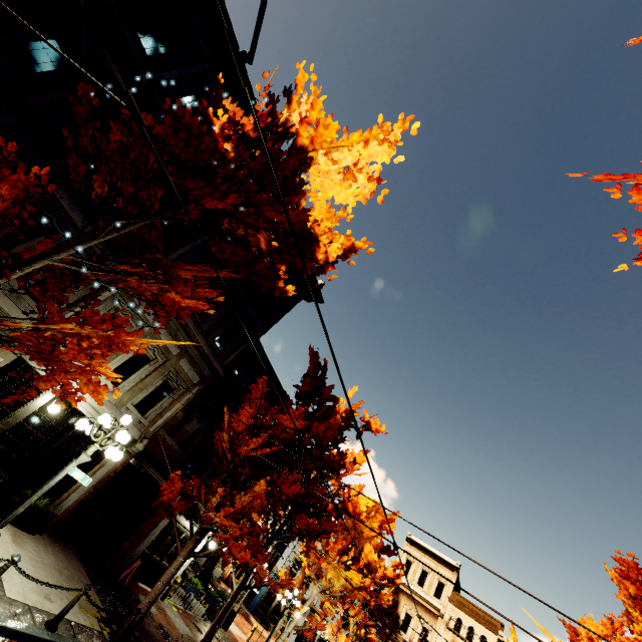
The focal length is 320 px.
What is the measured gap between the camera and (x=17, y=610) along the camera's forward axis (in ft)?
21.3

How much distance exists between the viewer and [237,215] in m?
6.86

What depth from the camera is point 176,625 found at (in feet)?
42.0

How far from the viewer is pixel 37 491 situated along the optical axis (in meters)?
6.50

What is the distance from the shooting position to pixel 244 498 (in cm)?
1038

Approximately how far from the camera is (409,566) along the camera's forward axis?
31891 millimetres

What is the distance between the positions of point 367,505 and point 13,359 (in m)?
19.6

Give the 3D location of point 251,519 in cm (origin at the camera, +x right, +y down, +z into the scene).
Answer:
(-228, 649, 1051)

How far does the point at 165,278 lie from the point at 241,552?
827 cm

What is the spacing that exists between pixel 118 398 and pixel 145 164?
7.63m

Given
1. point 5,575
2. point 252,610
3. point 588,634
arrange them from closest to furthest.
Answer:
1. point 5,575
2. point 588,634
3. point 252,610

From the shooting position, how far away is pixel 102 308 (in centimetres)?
1026

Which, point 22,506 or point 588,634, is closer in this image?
point 22,506

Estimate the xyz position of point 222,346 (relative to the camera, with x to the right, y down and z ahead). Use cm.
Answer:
(-433, 112, 1408)

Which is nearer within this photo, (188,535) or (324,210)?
(324,210)

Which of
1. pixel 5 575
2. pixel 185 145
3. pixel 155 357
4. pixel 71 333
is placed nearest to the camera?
pixel 71 333

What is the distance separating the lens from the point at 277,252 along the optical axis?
795 cm

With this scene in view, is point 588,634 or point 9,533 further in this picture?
point 588,634

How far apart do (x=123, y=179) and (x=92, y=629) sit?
11.4m

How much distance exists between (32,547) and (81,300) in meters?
7.03

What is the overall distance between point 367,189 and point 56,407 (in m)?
10.5

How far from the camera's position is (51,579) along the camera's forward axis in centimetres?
840

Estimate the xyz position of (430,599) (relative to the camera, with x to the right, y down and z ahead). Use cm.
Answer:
(1004, 2543, 2933)
